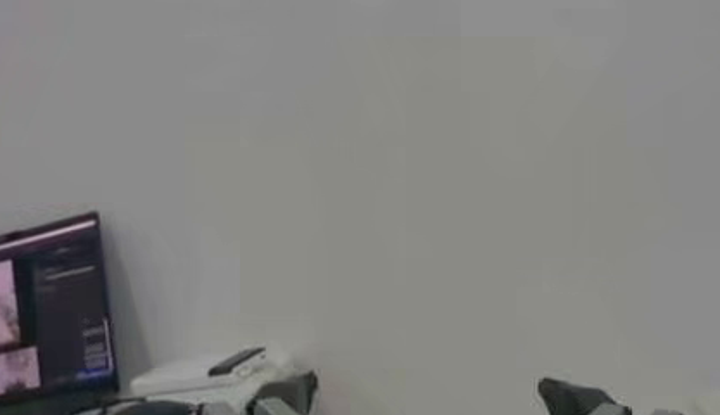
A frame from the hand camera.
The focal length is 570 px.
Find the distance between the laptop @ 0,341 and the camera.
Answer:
Its depth is about 84.9 centimeters.
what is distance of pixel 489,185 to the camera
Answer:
I'd say 70.0 centimeters.
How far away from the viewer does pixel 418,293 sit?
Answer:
Around 72.5 centimeters.
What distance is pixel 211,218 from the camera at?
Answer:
80.4 centimeters from the camera.
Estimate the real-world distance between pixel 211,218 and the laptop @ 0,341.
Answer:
~36.4 centimeters
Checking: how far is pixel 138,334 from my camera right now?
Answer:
It's about 83.4 centimeters away.
